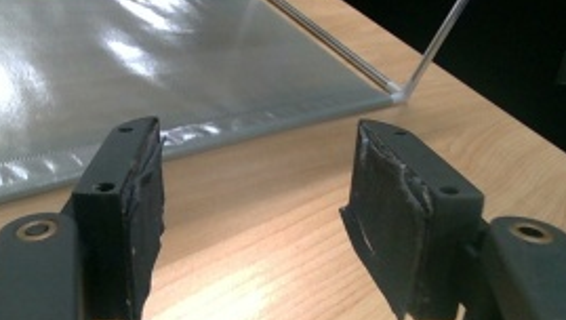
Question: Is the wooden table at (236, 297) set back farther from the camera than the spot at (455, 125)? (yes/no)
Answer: no

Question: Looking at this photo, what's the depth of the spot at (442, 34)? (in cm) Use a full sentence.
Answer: The camera is separated from the spot at (442, 34) by 47.4 cm.

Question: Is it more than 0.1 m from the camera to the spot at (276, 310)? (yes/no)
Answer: yes

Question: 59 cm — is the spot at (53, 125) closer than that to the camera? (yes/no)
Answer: yes

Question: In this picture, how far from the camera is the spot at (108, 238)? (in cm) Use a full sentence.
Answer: Looking through the camera, the spot at (108, 238) is about 7.4 cm away.

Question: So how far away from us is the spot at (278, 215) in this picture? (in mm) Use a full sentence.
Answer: The z-distance from the camera to the spot at (278, 215) is 313 mm.

